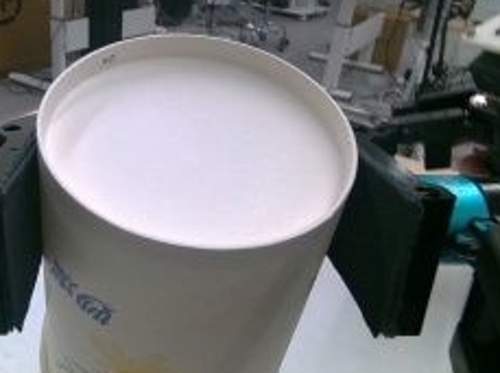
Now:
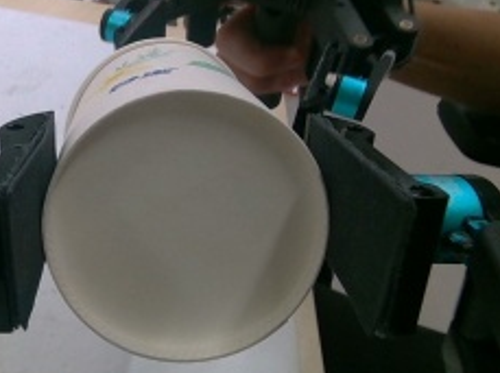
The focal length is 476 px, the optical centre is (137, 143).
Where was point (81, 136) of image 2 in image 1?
moved
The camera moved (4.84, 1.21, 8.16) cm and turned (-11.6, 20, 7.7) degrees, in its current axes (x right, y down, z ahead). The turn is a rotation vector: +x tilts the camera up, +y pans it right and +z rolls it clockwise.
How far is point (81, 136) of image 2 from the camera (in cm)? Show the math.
In image 1: it moved, so can't triangulate
Depth by eye ≈ 8.4 cm
